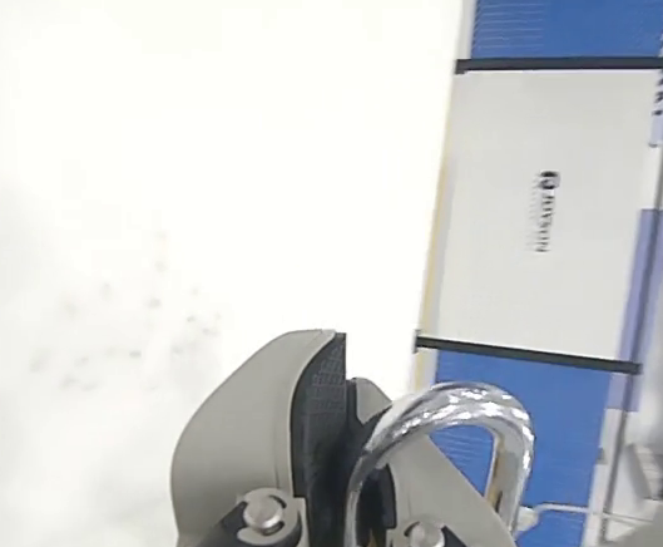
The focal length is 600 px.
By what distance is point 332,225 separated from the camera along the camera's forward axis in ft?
1.515

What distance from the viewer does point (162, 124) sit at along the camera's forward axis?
10.89 inches

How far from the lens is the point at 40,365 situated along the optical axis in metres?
0.224

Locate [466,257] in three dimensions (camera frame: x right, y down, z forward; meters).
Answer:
(0.713, -0.082, 3.203)

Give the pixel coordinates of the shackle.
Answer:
(446, 430)

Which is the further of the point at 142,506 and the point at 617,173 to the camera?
the point at 617,173

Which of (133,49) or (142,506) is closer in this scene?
(133,49)

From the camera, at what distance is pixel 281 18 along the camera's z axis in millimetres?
360

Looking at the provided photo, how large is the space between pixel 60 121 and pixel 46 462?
0.418 feet

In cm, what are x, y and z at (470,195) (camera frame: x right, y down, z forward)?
(71.7, -39.8, 318.4)

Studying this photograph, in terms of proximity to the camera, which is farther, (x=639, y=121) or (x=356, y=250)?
(x=639, y=121)

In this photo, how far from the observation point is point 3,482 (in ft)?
0.697

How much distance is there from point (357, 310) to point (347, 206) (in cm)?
10.3

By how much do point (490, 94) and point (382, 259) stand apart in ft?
9.088

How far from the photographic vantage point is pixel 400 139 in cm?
58.9

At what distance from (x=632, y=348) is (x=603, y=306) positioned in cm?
25.6

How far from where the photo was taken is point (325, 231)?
1.475 feet

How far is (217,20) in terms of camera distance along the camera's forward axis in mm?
305
